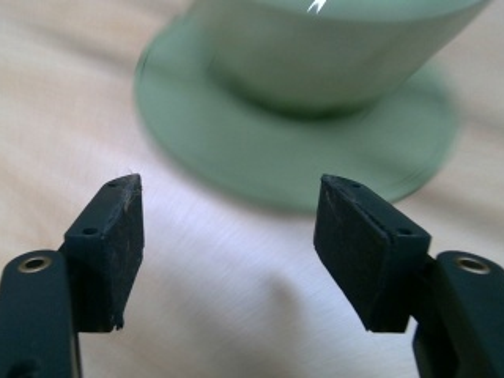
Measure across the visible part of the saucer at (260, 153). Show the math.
True size ≈ 14.5 cm
Opposite edges: (135, 92), (445, 156)
Apparent size = √((445 − 135)² + (156 − 92)²) = 317 px
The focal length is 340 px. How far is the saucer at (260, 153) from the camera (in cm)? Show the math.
Distance = focal length × true size ÷ apparent size = 340 × 14.5 ÷ 317 = 15.6 cm
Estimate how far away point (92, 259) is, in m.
0.069
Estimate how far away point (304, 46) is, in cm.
10.7
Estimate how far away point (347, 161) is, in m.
0.146
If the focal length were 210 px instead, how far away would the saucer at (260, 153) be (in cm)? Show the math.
Distance = focal length × true size ÷ apparent size = 210 × 14.5 ÷ 317 = 9.6 cm
